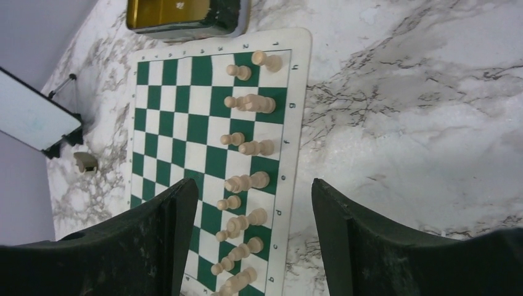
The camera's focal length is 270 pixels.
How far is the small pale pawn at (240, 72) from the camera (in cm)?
30.2
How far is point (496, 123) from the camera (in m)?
0.175
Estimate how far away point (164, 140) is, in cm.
39.7
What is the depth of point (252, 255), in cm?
30.1
